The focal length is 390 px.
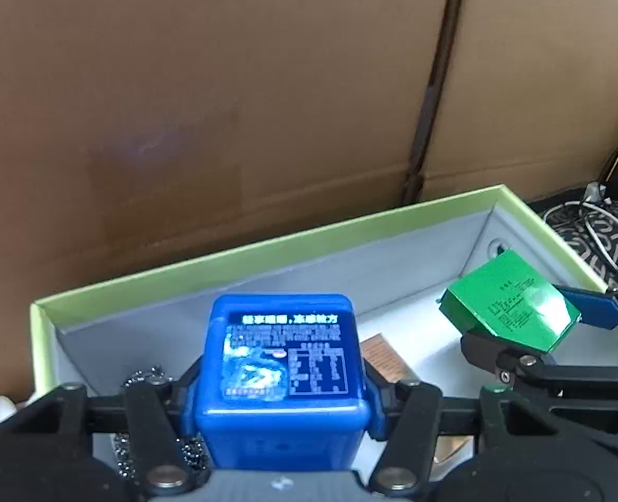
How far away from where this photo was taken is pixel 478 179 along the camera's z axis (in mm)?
296

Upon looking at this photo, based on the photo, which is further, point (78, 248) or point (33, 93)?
point (78, 248)

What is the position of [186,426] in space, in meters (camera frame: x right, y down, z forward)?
(-0.033, 0.047, 0.094)

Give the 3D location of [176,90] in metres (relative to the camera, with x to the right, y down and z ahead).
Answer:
(-0.050, -0.063, 0.135)

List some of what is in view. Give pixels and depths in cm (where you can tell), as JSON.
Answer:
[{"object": "tall cardboard wall", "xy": [227, 87], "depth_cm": 14.6}, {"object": "green box", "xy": [510, 307], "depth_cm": 17.4}, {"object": "blue cube-shaped box", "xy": [281, 375], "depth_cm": 10.7}, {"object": "light-green open box", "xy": [227, 257], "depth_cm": 16.1}, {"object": "steel-wool ball", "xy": [143, 379]}, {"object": "copper-brown carton", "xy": [381, 359]}]

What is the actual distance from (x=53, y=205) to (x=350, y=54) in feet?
0.484

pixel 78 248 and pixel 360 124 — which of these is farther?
pixel 360 124

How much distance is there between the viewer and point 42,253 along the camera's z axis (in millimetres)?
140

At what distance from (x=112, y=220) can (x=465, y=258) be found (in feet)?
0.742

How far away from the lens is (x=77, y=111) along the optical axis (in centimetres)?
11.7

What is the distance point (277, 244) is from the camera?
17.0cm

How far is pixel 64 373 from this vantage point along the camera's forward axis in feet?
0.422

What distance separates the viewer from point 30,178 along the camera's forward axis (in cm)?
12.0

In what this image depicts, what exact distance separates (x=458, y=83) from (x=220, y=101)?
0.152 m

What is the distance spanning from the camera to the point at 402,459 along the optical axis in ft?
0.213

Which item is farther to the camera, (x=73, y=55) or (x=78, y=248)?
(x=78, y=248)

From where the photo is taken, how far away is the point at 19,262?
0.135 m

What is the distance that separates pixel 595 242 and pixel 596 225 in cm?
5.6
